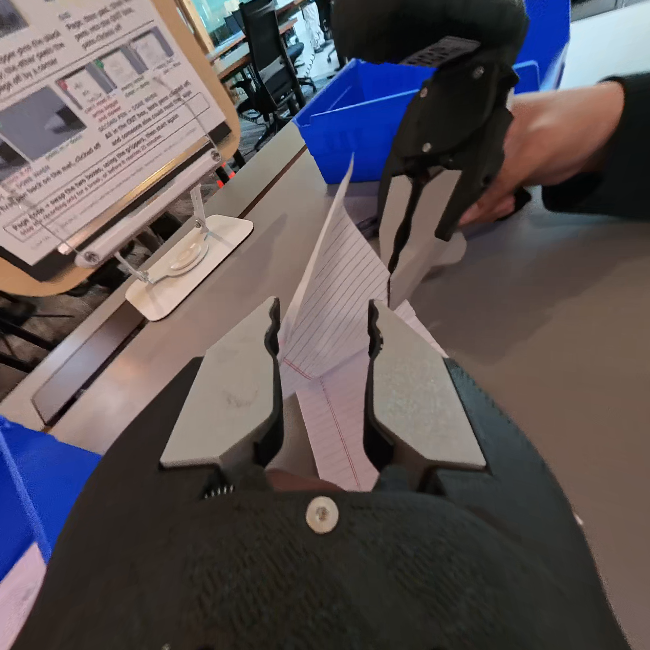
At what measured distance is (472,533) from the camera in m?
0.047

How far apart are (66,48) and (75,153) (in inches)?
3.53

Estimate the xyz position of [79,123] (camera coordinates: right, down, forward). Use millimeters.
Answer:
(-246, -203, 274)

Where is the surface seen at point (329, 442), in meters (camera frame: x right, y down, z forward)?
(0.004, 0.091, 0.211)

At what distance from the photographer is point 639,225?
0.222 metres

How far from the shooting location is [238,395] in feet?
0.257

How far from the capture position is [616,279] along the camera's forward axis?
0.672ft

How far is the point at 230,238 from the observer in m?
0.461

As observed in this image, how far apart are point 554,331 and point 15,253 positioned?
1.571 feet

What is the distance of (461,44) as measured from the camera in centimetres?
15.1

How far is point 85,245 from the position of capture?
0.295 metres

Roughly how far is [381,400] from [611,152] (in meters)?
0.251

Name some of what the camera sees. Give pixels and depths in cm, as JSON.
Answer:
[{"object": "instruction sheet", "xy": [98, 116], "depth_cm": 28.2}, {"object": "blue bin", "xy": [355, 116], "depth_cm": 33.4}, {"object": "grey table", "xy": [527, 316], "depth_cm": 21.3}, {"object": "white stand", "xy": [190, 260], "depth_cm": 44.9}]

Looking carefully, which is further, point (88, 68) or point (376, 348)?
point (88, 68)

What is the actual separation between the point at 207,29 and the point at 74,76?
667.6 centimetres

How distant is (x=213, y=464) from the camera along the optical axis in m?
0.062

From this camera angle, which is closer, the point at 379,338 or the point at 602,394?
the point at 379,338

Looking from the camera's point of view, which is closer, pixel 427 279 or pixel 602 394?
pixel 602 394
